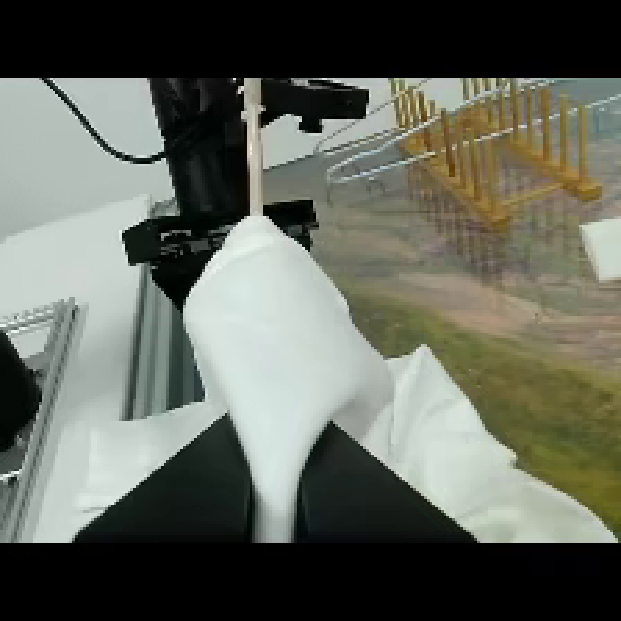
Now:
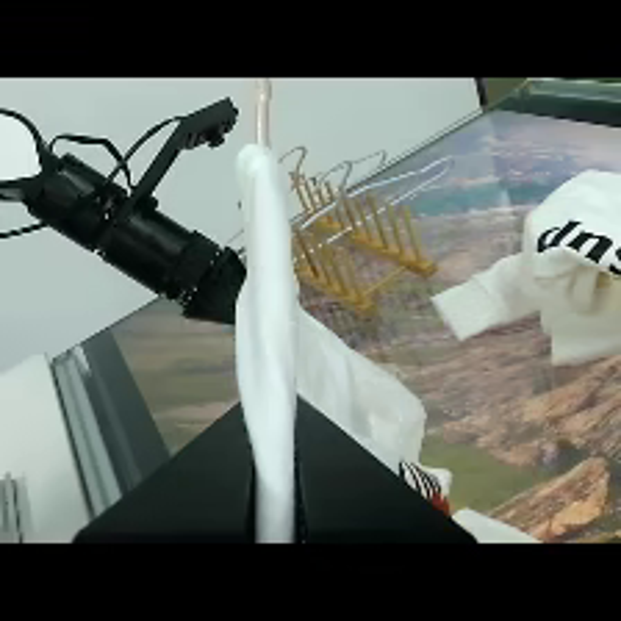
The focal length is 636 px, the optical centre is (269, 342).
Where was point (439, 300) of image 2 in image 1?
[591, 230]
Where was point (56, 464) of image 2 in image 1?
[118, 305]
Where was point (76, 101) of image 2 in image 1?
out of view
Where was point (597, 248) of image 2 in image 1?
out of view
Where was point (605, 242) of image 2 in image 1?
out of view
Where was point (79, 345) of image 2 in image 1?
hidden
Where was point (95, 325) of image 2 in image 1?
hidden
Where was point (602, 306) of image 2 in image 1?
out of view
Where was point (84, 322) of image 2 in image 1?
hidden
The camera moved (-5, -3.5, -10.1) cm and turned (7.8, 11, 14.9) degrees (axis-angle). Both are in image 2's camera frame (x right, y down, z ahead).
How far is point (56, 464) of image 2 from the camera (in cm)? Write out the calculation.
In image 1: (118, 305)
Lens distortion: small
Without the rotation = (118, 305) rotated by (-7.8, -11, -14.9) degrees = (-12, 451)
Disparity in x = -12 − 56 = -68 px
Pixels from centre = -12 − 269 = -281 px
Depth = (focal length × move right − pixels from centre × move ahead) / disparity = (636 × (-5) − (-281) × (-10.1)) / (-68) = (-3180 − 2838.1) / (-68) = -6018.1 / (-68) = 88.5 cm
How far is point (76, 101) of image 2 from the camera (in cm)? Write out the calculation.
In image 1: out of view, so can't triangulate
Depth ≈ 101.7 cm
